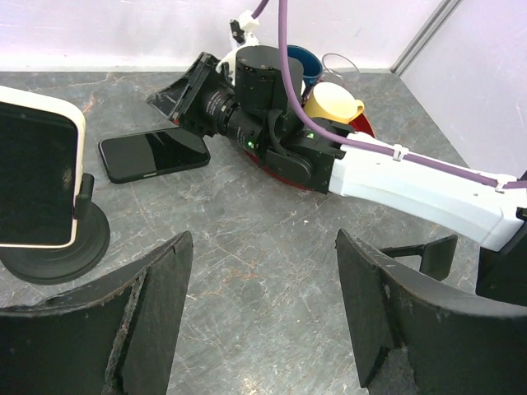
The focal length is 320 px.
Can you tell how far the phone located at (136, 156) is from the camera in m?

around 0.463 m

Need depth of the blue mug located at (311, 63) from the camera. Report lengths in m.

around 0.617 m

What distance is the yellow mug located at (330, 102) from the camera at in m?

around 0.526 m

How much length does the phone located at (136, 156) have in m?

around 0.150 m

